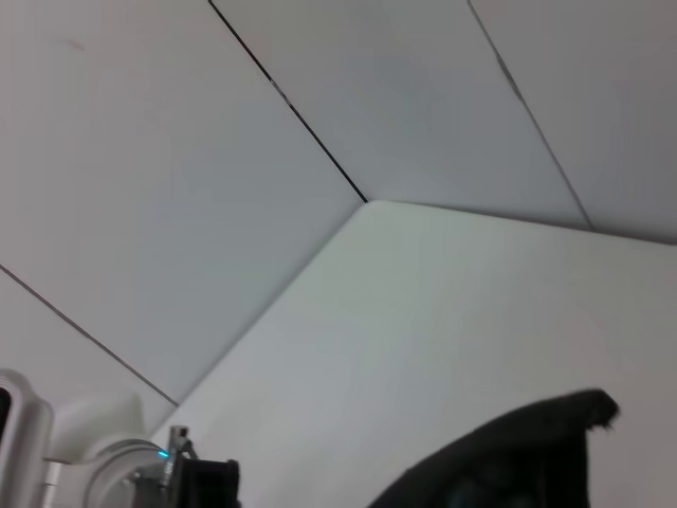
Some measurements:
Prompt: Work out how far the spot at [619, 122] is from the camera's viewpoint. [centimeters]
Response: Close to 49.5 centimeters.

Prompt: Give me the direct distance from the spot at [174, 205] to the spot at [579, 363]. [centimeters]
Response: 52.0 centimeters

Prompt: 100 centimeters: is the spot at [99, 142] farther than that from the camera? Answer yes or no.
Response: no

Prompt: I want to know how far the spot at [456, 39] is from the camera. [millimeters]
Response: About 546 millimeters from the camera.

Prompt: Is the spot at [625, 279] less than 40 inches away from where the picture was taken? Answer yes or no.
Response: yes

